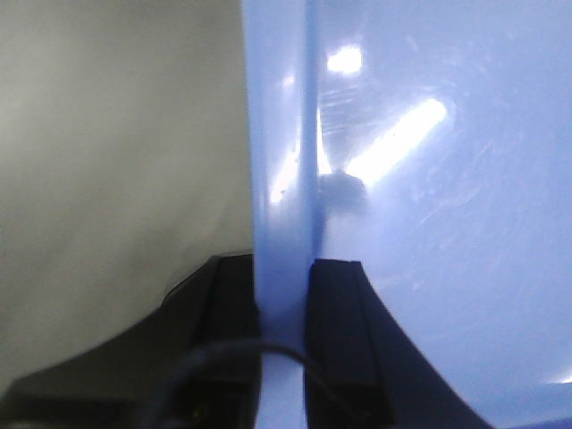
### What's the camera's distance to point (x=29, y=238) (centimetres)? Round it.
roughly 103 centimetres

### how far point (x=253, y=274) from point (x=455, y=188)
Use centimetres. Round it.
roughly 9 centimetres

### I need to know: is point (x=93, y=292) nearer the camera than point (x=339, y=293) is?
nope

